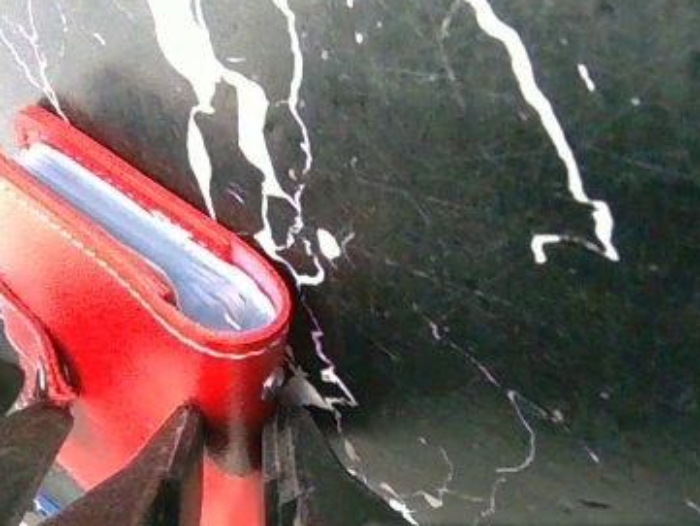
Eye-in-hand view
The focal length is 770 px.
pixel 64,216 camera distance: 12.9cm
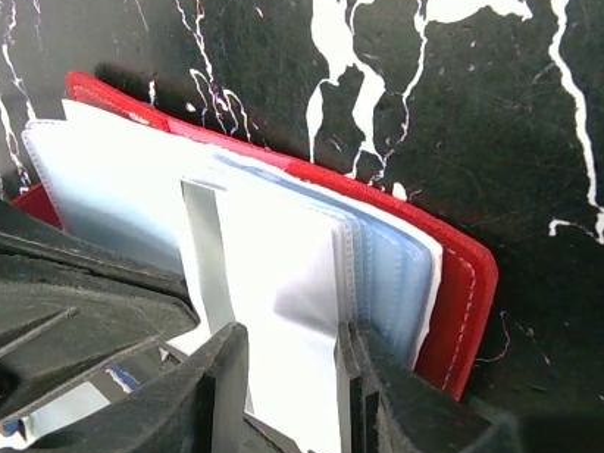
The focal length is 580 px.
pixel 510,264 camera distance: 11.4cm
